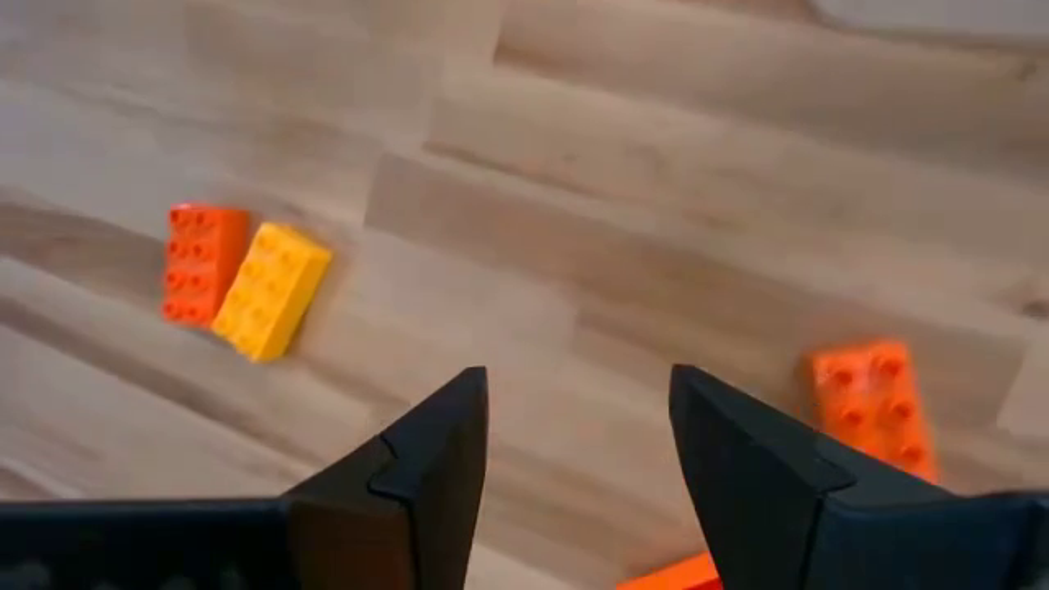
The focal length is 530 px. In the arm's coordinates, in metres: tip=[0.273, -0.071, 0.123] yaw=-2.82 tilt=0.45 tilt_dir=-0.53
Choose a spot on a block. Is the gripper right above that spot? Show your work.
Block: pixel (271, 294)
Where the gripper would land: (649, 332)
Gap right in the picture: about -0.182 m
Gap up in the picture: about 0.015 m
Picture right, in the arm's axes = (cos(yaw), sin(yaw)) = (cos(-2.82), sin(-2.82)) = (-0.949, -0.316)
Picture up, in the arm's axes = (-sin(yaw), cos(yaw)) = (0.316, -0.949)
Move = gap right * picture right + gap up * picture up = -0.182 * (-0.949, -0.316) + 0.015 * (0.316, -0.949) = (0.177, 0.043) m
New position = tip + move = (0.273, -0.071) + (0.177, 0.043) = (0.450, -0.028) m
Length of the move = sqrt(0.177^2 + 0.043^2) = 0.182 m
Lined up (within 0.02 m)? 0.182 >= 0.02, so no
